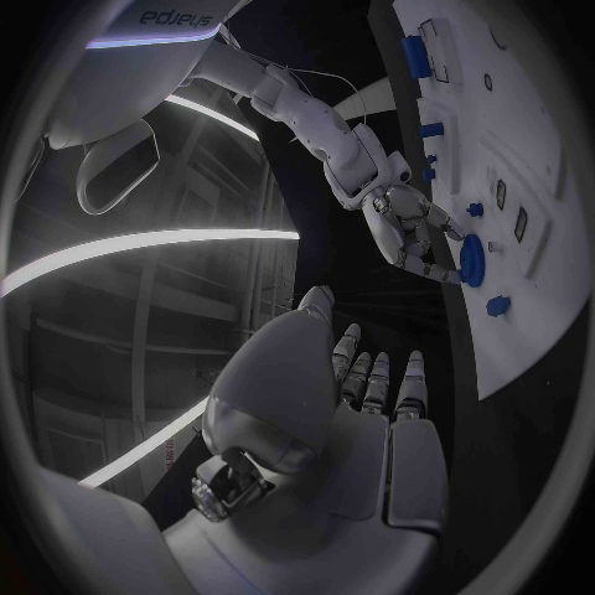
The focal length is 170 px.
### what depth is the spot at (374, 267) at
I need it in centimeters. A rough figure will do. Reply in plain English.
Estimated at 117 cm.

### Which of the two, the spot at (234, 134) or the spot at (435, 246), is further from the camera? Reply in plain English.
the spot at (234, 134)

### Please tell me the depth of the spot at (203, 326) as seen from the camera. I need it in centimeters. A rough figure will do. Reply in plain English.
Approximately 240 cm.

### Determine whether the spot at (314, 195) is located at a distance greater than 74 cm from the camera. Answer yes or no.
Yes.

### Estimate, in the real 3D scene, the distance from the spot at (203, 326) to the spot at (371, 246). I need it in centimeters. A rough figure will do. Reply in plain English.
They're about 246 cm apart.

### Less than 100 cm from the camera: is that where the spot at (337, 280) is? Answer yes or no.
No.

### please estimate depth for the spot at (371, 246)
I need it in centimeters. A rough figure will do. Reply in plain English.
Roughly 123 cm from the viewpoint.

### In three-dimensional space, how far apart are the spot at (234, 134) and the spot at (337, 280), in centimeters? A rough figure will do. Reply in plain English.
The distance is about 273 cm.

